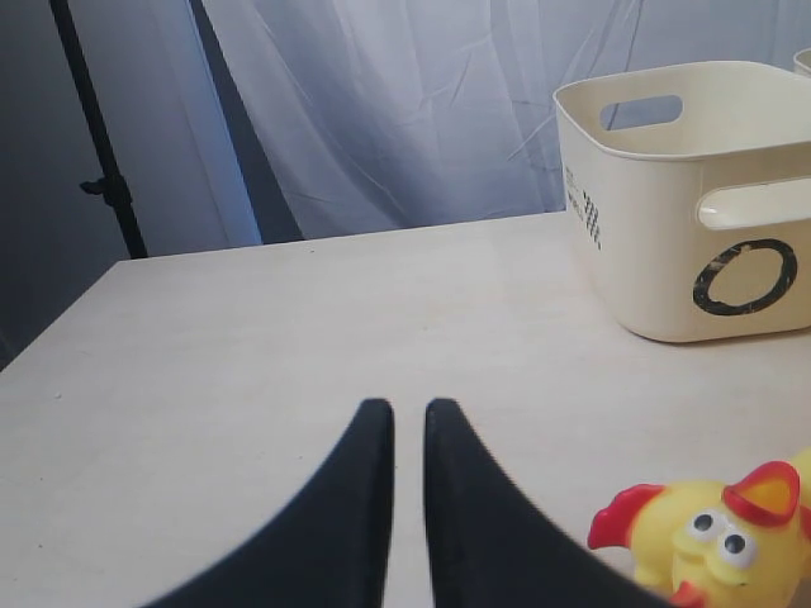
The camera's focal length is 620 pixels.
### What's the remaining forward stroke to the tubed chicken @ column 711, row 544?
About 83 millimeters

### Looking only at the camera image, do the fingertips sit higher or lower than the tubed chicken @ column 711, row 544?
Higher

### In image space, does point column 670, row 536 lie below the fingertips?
Yes

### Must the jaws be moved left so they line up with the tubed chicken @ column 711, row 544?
No

